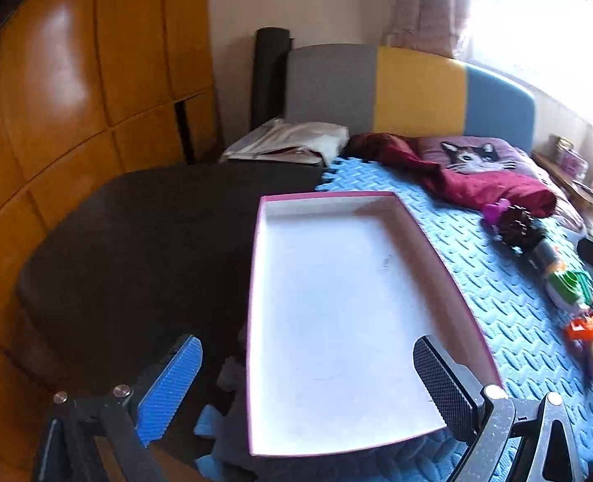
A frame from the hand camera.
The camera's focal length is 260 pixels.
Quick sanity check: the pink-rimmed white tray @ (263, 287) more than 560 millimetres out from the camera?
No.
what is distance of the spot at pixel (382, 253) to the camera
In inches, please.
Roughly 11.2 inches.
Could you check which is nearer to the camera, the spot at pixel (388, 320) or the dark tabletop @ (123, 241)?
The spot at pixel (388, 320).
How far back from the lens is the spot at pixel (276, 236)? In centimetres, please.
Roughly 31.6 centimetres.
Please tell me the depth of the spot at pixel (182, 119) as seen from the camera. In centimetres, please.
Roughly 102.5 centimetres.
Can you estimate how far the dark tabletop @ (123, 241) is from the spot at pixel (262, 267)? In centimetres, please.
Roughly 28.9 centimetres.
